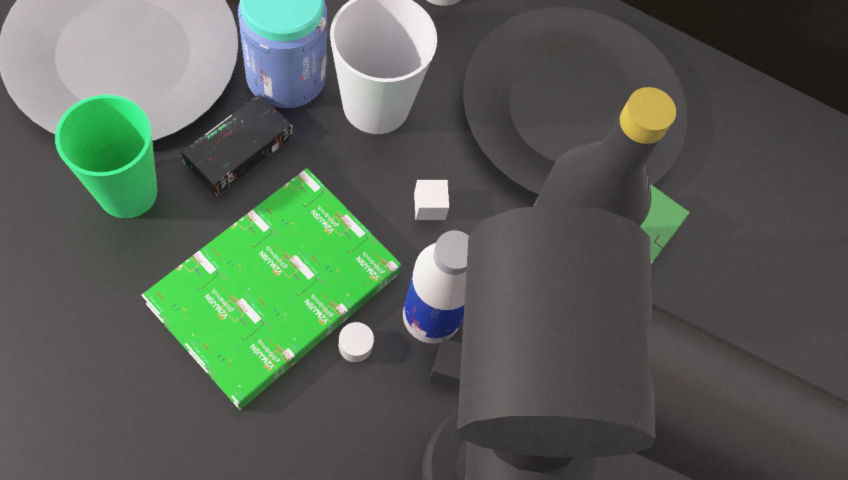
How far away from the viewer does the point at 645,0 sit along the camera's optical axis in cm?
130.5

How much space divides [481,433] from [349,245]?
1.381 feet

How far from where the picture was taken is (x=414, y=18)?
82.3 centimetres

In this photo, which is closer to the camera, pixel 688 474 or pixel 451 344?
pixel 688 474

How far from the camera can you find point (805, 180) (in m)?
0.917

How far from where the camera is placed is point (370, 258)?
813 millimetres

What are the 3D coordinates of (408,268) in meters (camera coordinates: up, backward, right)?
(-0.025, -0.838, -0.014)

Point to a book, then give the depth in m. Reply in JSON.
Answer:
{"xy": [272, 287], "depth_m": 0.794}

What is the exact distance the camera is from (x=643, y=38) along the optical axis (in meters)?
0.942

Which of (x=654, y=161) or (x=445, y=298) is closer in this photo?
(x=445, y=298)

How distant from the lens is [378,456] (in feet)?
2.529

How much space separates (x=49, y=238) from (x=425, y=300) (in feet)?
1.116

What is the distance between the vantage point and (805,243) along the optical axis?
890 mm

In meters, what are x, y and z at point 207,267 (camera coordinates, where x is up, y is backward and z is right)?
(-0.023, -0.795, -0.183)

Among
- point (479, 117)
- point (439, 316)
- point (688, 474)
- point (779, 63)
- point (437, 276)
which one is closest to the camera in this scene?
point (688, 474)

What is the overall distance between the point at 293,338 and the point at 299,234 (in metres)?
0.094

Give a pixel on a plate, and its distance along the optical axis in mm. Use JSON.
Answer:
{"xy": [118, 56], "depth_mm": 886}

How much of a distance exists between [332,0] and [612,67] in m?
0.288

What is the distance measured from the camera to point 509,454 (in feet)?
1.796
